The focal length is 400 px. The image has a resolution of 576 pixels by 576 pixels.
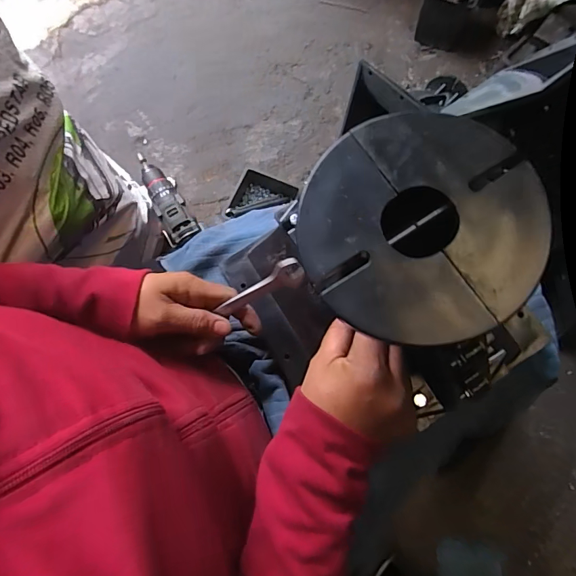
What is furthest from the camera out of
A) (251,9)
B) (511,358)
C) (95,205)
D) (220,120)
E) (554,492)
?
(251,9)

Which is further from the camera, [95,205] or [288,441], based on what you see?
[95,205]

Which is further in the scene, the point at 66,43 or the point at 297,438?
the point at 66,43

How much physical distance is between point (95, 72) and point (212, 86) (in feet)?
1.019

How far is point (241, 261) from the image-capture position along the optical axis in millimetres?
426

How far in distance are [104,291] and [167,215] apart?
0.382 metres

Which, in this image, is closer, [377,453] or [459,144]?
[459,144]

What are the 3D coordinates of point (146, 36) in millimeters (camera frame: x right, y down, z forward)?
(-397, -703, 1131)

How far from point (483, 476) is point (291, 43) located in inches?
45.21

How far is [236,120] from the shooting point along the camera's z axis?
103.4 centimetres

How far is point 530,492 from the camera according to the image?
2.479 ft

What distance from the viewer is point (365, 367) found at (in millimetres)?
261

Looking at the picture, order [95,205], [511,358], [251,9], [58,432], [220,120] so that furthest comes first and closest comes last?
[251,9] > [220,120] > [95,205] > [511,358] > [58,432]

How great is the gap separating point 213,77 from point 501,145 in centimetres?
107.2

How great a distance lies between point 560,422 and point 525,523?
0.203m

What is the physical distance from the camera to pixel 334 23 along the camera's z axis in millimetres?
1117

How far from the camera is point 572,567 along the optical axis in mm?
728

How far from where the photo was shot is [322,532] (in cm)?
25.6

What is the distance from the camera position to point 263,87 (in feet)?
3.522

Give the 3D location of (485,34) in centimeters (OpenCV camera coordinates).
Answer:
(57.3, -73.4, 117.1)

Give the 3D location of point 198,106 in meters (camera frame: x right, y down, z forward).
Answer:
(-0.233, -0.476, 1.057)

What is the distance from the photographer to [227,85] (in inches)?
42.59

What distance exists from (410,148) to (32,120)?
1.412ft
